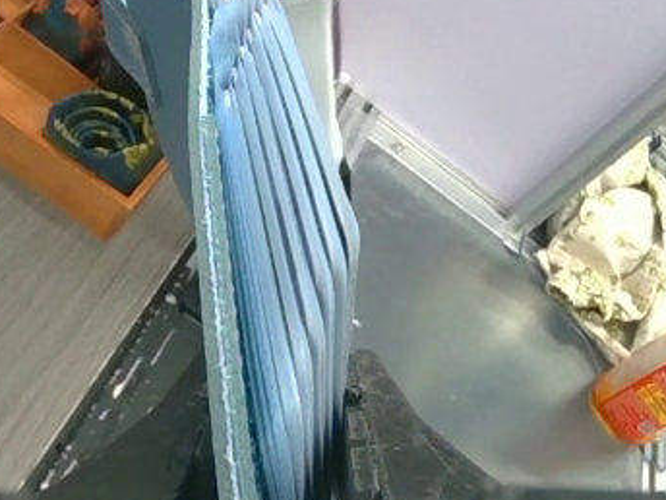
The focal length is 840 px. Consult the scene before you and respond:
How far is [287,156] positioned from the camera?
0.113 m

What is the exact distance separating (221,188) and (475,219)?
34.51 inches

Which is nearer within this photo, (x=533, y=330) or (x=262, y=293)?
(x=262, y=293)

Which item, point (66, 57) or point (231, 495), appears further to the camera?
point (66, 57)

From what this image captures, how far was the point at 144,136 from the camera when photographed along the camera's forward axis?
667 millimetres

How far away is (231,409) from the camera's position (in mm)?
95

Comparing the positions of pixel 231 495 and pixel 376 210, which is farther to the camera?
pixel 376 210

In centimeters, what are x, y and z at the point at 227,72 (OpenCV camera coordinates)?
(-1.4, -2.3, 10.8)

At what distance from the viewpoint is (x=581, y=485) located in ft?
2.651

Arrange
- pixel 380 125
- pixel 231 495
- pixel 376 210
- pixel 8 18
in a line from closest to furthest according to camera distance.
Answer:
pixel 231 495 < pixel 8 18 < pixel 376 210 < pixel 380 125

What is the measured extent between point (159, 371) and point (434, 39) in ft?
1.572

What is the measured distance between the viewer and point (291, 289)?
10.8 centimetres

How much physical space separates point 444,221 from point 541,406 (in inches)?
8.73

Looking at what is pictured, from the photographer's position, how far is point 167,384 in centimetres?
61.3

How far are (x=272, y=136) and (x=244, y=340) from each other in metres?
0.028

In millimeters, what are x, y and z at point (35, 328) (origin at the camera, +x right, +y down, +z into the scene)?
(-209, 55, 578)

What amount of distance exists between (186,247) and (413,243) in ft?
0.891

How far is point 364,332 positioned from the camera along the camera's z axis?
0.759m

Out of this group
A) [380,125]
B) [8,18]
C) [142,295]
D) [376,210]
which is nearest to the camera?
[142,295]

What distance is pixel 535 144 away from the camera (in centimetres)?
93.6

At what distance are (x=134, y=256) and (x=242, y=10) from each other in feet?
1.869

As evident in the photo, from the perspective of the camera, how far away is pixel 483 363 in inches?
32.53

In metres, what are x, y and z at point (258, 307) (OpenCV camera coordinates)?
(-0.009, 0.007, 0.103)
